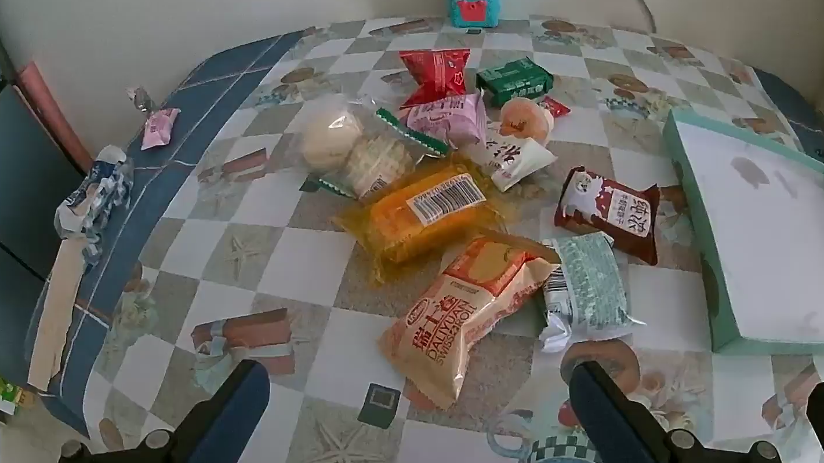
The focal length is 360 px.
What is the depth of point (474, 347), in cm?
20.9
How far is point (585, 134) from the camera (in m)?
0.29
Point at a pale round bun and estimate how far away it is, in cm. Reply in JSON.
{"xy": [523, 118], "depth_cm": 27.2}
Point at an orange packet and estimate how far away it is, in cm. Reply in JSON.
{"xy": [500, 269], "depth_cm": 18.8}
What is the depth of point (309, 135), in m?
0.28
